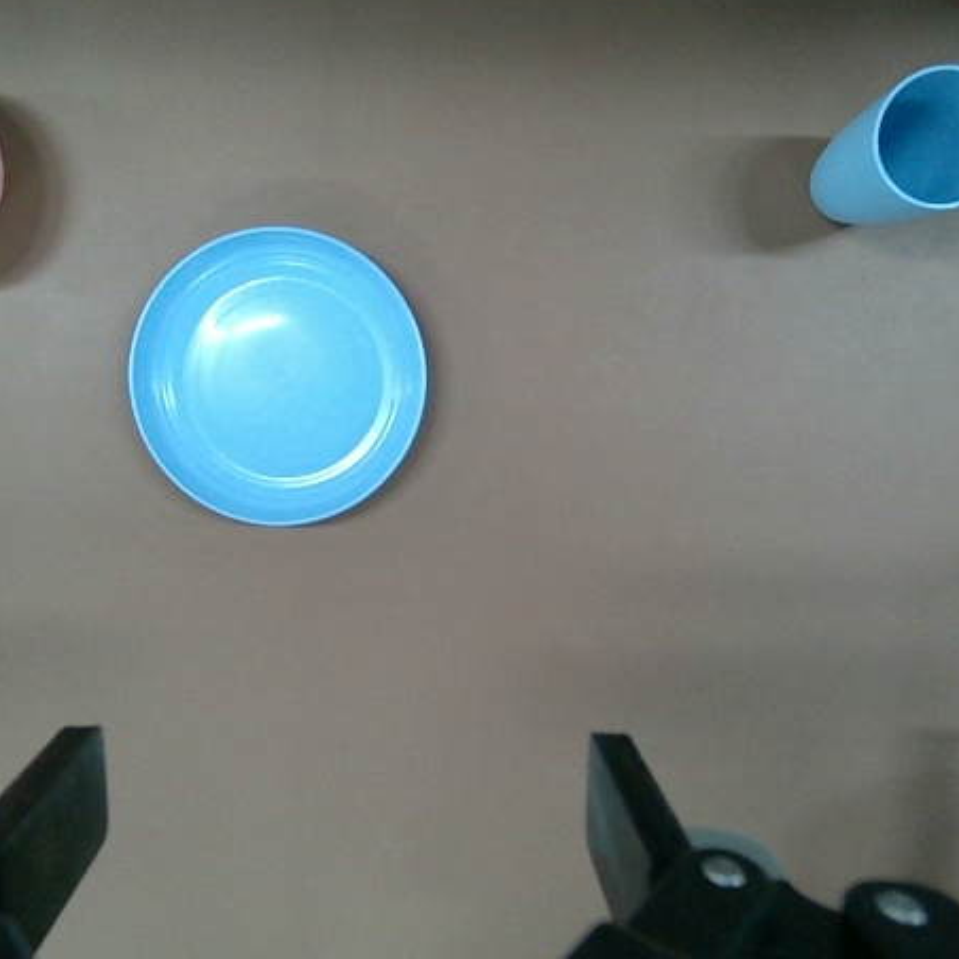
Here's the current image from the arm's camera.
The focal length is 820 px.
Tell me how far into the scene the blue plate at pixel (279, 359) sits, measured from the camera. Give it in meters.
Approximately 0.565m.
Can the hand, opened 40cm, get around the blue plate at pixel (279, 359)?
Yes.
